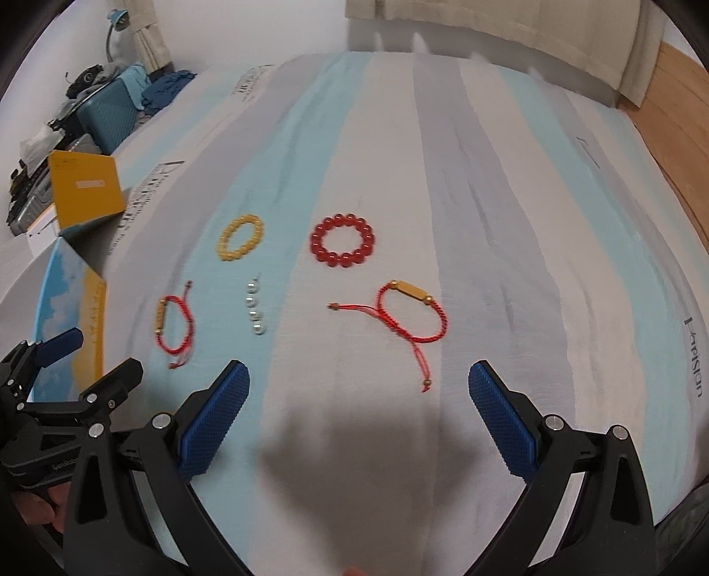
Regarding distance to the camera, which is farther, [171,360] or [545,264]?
[545,264]

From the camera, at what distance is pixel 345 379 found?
0.713ft

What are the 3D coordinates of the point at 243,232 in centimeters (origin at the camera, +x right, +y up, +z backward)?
(-14.5, 6.8, -30.6)

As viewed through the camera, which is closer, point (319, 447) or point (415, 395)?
point (319, 447)

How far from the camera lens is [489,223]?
0.31m

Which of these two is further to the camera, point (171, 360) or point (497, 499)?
point (171, 360)

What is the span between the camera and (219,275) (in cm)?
27.3

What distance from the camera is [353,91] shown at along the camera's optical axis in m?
0.54

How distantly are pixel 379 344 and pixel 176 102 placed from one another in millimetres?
1110

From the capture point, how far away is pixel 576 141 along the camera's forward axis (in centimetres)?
47.1

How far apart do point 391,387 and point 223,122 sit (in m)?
0.68

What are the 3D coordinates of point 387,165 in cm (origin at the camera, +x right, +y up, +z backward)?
(3.6, 18.0, -37.2)

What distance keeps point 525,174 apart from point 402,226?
266mm

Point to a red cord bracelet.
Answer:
(409, 317)

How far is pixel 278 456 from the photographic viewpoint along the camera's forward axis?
184 mm

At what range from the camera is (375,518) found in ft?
0.52

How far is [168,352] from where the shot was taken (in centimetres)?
22.3

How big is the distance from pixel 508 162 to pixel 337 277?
361 millimetres
